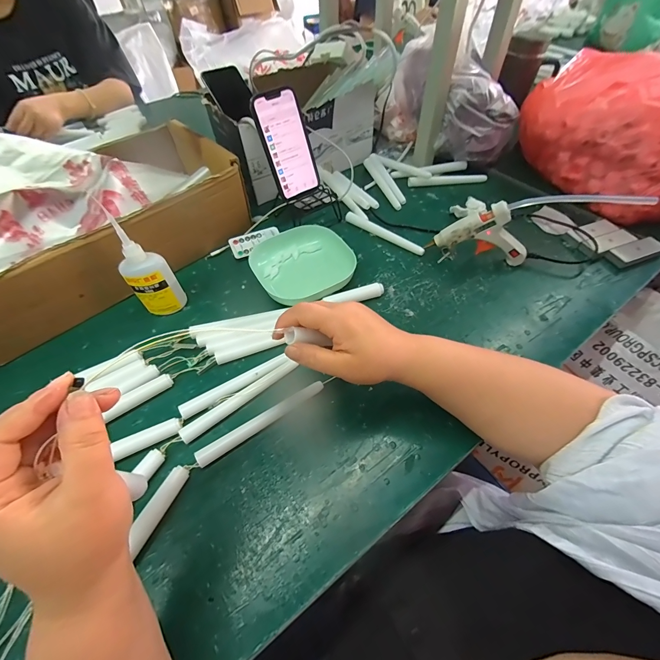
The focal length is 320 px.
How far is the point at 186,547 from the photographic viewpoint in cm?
29.7

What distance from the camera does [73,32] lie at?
0.86 metres

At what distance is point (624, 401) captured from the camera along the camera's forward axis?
0.29 m

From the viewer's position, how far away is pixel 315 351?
0.28m

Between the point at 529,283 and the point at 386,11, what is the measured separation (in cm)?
76.1

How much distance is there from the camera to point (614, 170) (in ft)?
1.71

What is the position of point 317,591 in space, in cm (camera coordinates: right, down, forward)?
(-1.1, 22.4, 27.6)

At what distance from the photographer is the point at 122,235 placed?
1.235ft

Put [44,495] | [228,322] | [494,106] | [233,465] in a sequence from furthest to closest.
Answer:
[494,106] → [228,322] → [233,465] → [44,495]

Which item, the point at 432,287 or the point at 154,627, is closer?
the point at 154,627

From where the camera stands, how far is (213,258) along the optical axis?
53.1cm

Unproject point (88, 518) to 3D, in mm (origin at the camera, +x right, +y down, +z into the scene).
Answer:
(-127, 99, 169)

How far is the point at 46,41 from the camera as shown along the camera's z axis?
861mm

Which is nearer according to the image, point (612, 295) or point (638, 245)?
point (612, 295)

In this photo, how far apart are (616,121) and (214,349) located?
27.11 inches

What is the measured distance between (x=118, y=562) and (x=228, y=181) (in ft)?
1.57

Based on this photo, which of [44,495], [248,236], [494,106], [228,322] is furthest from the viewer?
[494,106]

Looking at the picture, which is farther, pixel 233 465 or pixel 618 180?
pixel 618 180

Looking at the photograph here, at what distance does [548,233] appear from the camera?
546 mm

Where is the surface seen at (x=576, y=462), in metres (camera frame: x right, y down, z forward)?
(0.214, 0.115, 0.281)

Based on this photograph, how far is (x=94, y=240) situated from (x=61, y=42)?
92.6 centimetres

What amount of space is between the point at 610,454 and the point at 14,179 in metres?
0.81

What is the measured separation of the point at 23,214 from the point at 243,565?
21.72 inches
